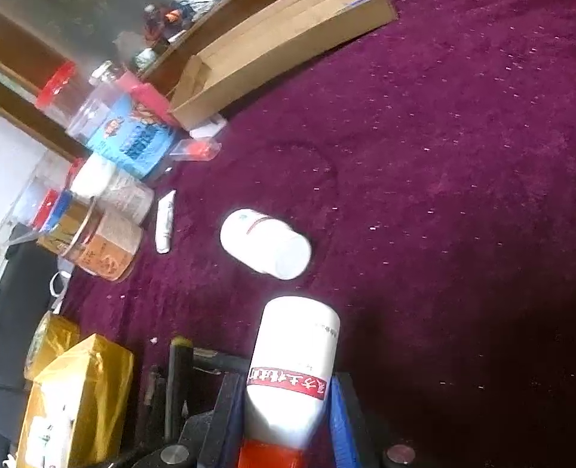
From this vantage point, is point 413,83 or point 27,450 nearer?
point 413,83

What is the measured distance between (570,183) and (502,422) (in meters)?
0.114

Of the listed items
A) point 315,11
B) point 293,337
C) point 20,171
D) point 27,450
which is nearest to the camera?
point 293,337

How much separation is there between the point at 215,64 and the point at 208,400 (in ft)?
1.746

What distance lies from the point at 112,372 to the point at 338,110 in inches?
11.28

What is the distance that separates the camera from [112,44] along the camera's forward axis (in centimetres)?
123.7

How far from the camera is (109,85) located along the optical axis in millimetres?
446

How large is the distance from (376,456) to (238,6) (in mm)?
1156

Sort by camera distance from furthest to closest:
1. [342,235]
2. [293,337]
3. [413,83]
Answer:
[413,83] → [342,235] → [293,337]

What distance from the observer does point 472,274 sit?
15.0 centimetres

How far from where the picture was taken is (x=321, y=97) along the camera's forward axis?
0.337 metres

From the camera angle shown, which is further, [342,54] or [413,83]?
[342,54]

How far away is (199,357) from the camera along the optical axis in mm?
220

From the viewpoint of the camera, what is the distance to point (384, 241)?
0.194 metres

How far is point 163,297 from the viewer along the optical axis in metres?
0.320

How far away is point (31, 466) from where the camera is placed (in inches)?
11.74

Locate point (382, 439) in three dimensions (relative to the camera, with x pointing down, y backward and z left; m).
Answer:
(0.049, -0.077, -0.023)

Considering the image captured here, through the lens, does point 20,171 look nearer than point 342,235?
No

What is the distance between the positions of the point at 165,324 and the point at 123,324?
0.291 ft

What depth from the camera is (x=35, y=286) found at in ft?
3.888

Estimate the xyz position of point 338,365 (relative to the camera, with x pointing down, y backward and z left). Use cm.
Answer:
(6.3, -16.8, -2.5)

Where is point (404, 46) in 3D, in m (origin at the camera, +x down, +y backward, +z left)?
(-0.176, -0.298, -0.106)

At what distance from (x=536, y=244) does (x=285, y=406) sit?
4.93 inches
